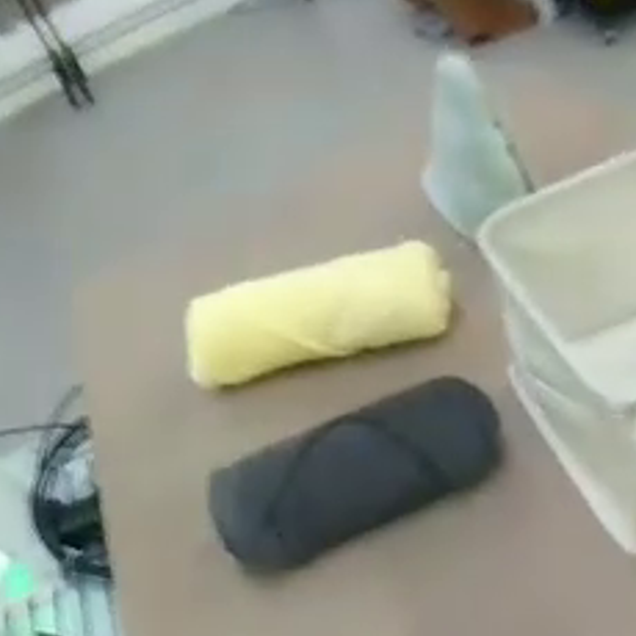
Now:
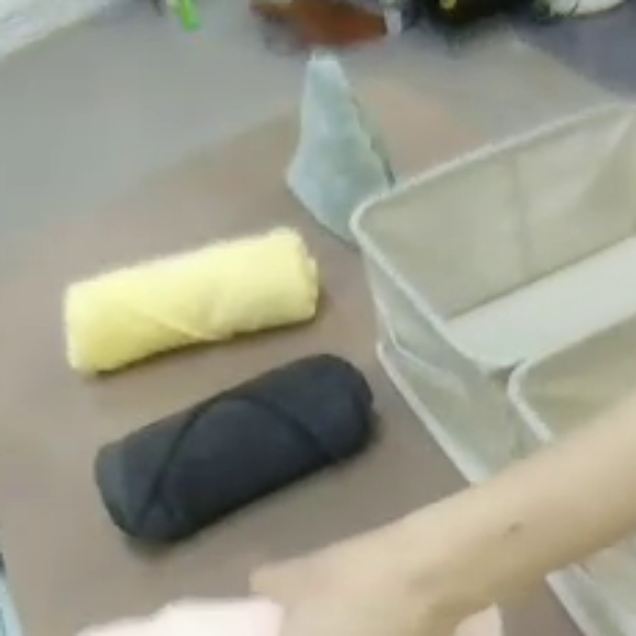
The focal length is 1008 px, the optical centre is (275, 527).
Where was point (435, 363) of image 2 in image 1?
[564, 392]
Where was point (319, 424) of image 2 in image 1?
[441, 452]
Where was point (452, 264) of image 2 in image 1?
[586, 280]
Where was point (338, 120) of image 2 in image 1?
[471, 124]
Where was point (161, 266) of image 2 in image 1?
[285, 277]
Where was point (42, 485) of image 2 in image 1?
[158, 502]
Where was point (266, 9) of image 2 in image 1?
out of view
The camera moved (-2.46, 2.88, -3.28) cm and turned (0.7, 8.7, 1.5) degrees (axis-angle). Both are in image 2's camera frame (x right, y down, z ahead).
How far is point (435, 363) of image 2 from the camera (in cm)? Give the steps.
In image 1: (564, 392)
Lens distortion: too large to triangulate
Depth by eye ~ 67.6 cm
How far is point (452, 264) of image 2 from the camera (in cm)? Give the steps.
In image 1: (586, 280)
Lens distortion: too large to triangulate
Depth by eye ~ 77.8 cm
